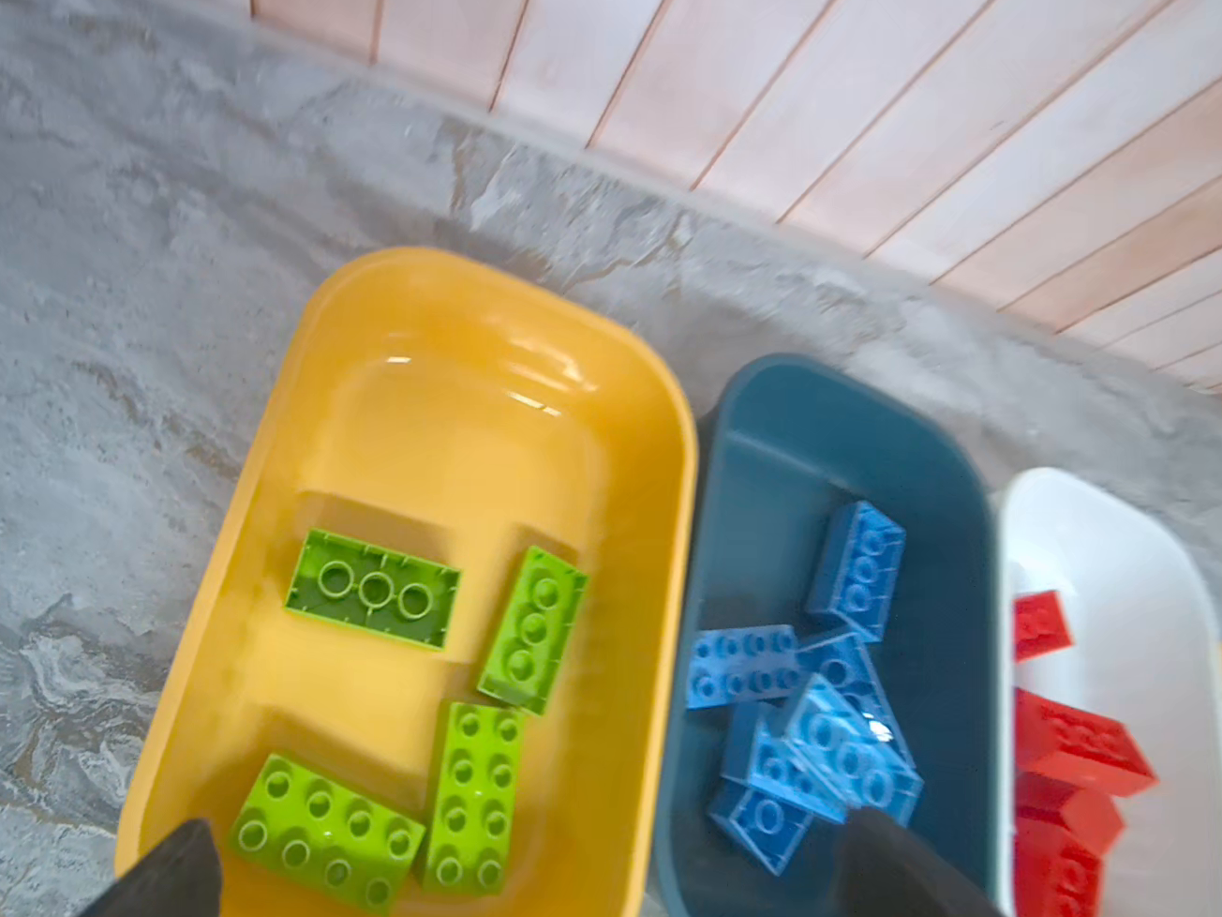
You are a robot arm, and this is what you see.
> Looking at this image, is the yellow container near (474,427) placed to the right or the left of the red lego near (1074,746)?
left
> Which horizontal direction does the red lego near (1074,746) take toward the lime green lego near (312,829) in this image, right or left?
left
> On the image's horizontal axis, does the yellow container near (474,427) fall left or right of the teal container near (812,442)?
left
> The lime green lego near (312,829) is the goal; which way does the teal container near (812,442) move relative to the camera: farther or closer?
closer
